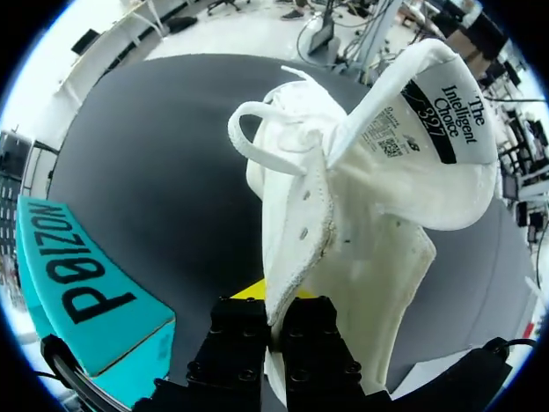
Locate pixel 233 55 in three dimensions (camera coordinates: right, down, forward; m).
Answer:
(-0.071, -0.263, 0.238)

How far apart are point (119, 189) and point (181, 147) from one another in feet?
0.417

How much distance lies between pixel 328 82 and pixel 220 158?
0.191m

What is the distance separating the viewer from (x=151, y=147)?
0.217 meters

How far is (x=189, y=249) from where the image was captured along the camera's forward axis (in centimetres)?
19.5

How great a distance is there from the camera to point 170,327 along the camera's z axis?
0.165 m

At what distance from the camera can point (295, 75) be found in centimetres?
22.5

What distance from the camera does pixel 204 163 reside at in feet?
0.685

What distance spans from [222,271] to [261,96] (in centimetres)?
22.6

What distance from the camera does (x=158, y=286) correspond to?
7.46 inches

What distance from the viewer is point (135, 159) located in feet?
0.708

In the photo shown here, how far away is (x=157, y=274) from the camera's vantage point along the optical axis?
192 mm

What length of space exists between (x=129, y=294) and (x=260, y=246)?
0.598 ft

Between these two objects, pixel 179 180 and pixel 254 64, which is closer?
pixel 179 180

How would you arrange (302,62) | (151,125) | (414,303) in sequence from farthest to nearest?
(302,62)
(151,125)
(414,303)

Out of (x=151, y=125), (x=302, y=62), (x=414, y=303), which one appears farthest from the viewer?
(x=302, y=62)

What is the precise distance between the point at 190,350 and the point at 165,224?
0.176 metres

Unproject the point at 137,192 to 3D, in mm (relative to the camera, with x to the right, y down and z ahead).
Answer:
(-191, -20, 208)

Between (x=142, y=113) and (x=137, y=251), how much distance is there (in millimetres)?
226

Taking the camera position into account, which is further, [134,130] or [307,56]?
[307,56]

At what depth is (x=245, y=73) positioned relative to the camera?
22.9 centimetres

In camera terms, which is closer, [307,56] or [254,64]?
[254,64]

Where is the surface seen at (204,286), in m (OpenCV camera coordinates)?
(-0.081, 0.092, 0.189)
